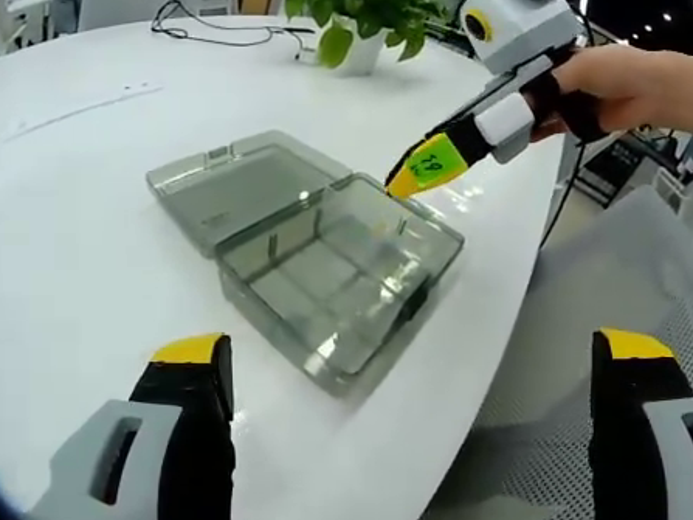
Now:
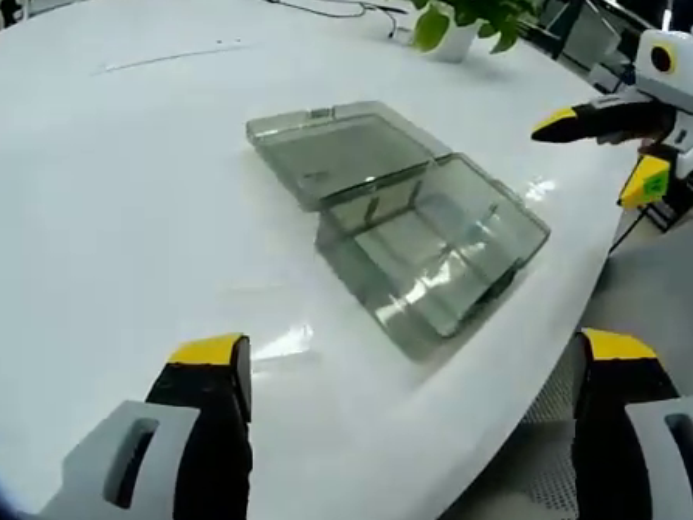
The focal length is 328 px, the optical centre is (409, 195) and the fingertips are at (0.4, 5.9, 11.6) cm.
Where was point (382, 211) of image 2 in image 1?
[286, 246]
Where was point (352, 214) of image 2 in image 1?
[254, 255]
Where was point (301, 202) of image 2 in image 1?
[202, 250]
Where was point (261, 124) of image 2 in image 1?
[161, 174]
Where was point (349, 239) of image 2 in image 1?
[246, 286]
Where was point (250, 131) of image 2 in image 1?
[150, 182]
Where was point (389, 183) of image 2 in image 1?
[287, 217]
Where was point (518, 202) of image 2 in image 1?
[425, 214]
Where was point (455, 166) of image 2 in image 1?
[357, 187]
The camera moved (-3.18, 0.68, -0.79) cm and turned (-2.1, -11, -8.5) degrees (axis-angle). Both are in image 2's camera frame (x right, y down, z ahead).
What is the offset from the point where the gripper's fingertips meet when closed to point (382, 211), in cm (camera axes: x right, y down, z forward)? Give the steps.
Match in image 1: (286, 246)
Lens distortion: too large to triangulate
Depth ≈ 26.6 cm
Right of the camera = (x - centre x) * depth / focal length = (382 - 409) * 26.6 / 328 = -2.2 cm
Down from the camera = (y - centre y) * depth / focal length = (211 - 195) * 26.6 / 328 = 1.3 cm
From the fingertips = (right, down, depth) - fingertips = (-2.2, 1.3, 26.6) - (0.4, 5.9, 11.6) = (-2.6, -4.6, 15.0) cm
Between the fingers? no
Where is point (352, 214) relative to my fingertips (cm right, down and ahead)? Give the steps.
Match in image 1: (254, 255)
Lens distortion: too large to triangulate
Depth ≈ 23.9 cm
Right of the camera = (x - centre x) * depth / focal length = (352 - 409) * 23.9 / 328 = -4.2 cm
Down from the camera = (y - centre y) * depth / focal length = (214 - 195) * 23.9 / 328 = 1.4 cm
From the fingertips = (right, down, depth) - fingertips = (-4.2, 1.4, 23.9) - (0.4, 5.9, 11.6) = (-4.6, -4.5, 12.3) cm
Between the fingers? no
